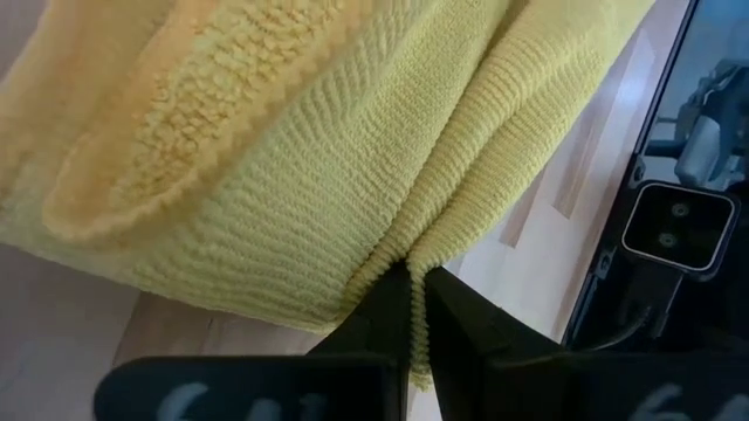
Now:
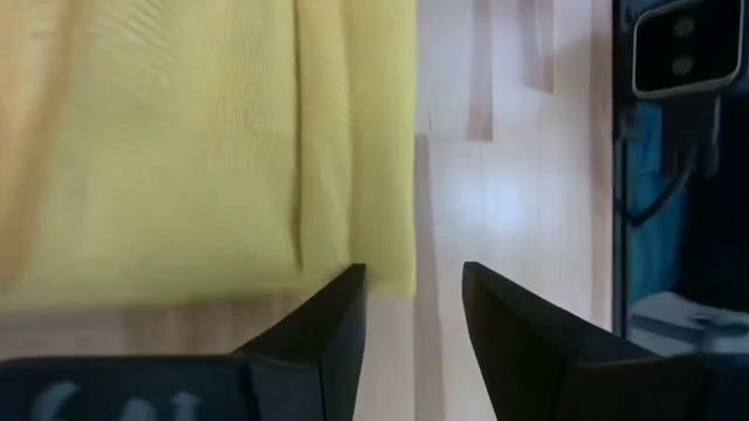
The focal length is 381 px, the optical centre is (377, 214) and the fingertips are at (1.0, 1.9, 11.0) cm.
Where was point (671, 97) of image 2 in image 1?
[647, 261]
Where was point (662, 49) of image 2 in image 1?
[657, 219]
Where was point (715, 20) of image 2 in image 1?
[706, 217]
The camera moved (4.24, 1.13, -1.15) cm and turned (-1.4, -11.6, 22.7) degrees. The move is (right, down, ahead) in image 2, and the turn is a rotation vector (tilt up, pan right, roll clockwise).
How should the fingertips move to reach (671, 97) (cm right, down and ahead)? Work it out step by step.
Match in image 1: (647, 261)
Lens distortion: small
With the camera's turn undone = (647, 261) rotated by (1.4, 11.6, -22.7) degrees = (778, 114)
Parallax in x = 778 - 671 = 107 px
Pixels from centre = 778 - 377 = 401 px
Depth = (focal length * move right - pixels from centre * move ahead) / parallax = (381 * 4.24 - 401 * (-1.15)) / 107 = (1615.44 - (-461.15)) / 107 = 2076.59 / 107 = 19.4 cm
Right of the camera: about 15.2 cm
Down from the camera: about -6.1 cm
Offset = (right, down, depth) - fingertips = (15.2, -6.1, 19.4) - (1.0, 1.9, 11.0) = (14.2, -8.0, 8.4) cm
Between the fingers? no
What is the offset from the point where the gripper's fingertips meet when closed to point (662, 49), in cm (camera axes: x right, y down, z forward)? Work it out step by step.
Match in image 1: (657, 219)
Lens distortion: small
With the camera's turn undone = (657, 219) rotated by (1.4, 11.6, -22.7) degrees = (771, 62)
Parallax in x = 771 - 662 = 109 px
Pixels from centre = 771 - 377 = 394 px
Depth = (focal length * move right - pixels from centre * move ahead) / parallax = (381 * 4.24 - 394 * (-1.15)) / 109 = (1615.44 - (-453.1)) / 109 = 2068.54 / 109 = 19.0 cm
Right of the camera: about 14.5 cm
Down from the camera: about -8.4 cm
Offset = (right, down, depth) - fingertips = (14.5, -8.4, 19.0) - (1.0, 1.9, 11.0) = (13.5, -10.3, 8.0) cm
Between the fingers? no
